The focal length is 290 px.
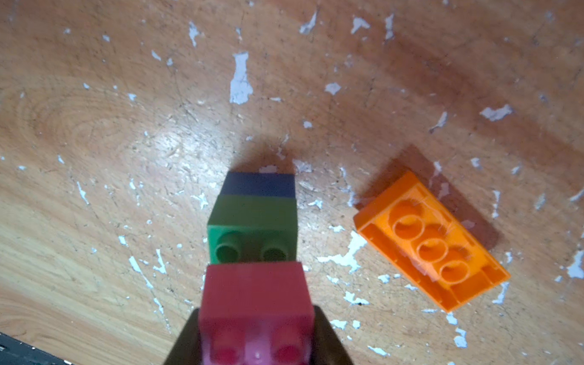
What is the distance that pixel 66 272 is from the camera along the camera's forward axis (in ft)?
0.53

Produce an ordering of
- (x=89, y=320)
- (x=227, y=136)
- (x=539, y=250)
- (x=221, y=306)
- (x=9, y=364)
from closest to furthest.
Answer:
(x=221, y=306), (x=227, y=136), (x=539, y=250), (x=89, y=320), (x=9, y=364)

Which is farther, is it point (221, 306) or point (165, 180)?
point (165, 180)

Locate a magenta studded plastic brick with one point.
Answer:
(257, 299)

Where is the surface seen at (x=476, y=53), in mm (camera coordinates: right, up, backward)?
(68, 45, -113)

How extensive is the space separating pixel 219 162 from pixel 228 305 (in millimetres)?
68

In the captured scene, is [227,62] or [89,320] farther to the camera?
[89,320]

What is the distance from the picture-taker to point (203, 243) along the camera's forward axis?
152mm

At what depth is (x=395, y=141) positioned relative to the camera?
5.04 inches

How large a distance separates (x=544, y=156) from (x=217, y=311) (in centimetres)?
14.2

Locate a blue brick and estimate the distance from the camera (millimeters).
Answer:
(259, 184), 124 millimeters

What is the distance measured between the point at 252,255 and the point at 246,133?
0.05m

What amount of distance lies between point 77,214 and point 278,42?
134 mm

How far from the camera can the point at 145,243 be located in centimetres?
15.2

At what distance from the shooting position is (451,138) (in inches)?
5.04

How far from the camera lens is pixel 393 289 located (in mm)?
166

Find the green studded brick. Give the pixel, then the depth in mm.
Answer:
(255, 220), 103 mm

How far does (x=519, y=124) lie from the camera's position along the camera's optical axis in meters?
0.13

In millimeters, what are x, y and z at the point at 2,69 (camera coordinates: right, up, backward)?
(-129, 46, -108)

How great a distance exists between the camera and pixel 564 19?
0.11m
